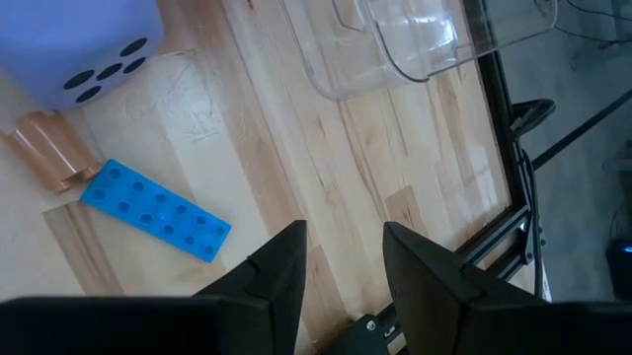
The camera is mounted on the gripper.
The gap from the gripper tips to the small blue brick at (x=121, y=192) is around 174mm.
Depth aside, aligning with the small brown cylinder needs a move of 165mm to the left and 12mm up.
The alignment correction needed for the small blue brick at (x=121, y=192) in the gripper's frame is 140mm to the left and 28mm down.
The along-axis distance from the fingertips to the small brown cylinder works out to 81mm.
